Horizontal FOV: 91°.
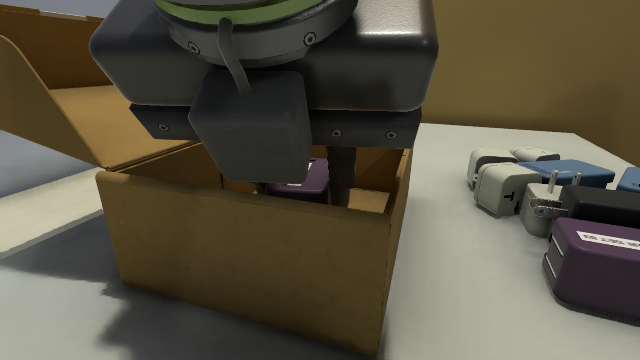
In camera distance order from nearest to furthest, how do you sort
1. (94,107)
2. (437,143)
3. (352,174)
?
(352,174) < (94,107) < (437,143)

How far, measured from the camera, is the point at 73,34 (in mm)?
234

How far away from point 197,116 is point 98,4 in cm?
44.6

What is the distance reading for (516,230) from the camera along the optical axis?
0.716 feet

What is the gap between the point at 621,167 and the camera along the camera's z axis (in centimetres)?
35.4

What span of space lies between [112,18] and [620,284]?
0.23 metres

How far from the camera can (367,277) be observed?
0.11m

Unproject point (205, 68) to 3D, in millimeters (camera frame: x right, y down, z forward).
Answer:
(-36, -35, 100)

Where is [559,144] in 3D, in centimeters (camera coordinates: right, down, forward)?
(34.4, -5.1, 45.2)

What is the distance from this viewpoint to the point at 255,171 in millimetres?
110

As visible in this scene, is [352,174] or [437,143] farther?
[437,143]

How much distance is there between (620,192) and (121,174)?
26.2 centimetres

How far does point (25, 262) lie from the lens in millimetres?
179

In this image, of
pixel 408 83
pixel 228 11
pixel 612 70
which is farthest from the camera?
pixel 612 70

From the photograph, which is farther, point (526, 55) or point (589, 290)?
point (526, 55)

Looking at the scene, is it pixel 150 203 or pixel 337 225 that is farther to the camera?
pixel 150 203

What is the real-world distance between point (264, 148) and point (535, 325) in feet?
0.46

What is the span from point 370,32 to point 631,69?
2.136 feet

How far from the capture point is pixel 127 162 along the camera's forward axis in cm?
15.4

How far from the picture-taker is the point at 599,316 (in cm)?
14.5

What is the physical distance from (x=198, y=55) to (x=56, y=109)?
3.78 inches

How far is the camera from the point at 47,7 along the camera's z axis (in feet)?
1.14

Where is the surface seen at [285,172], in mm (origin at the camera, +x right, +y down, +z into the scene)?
(-12, -3, 108)
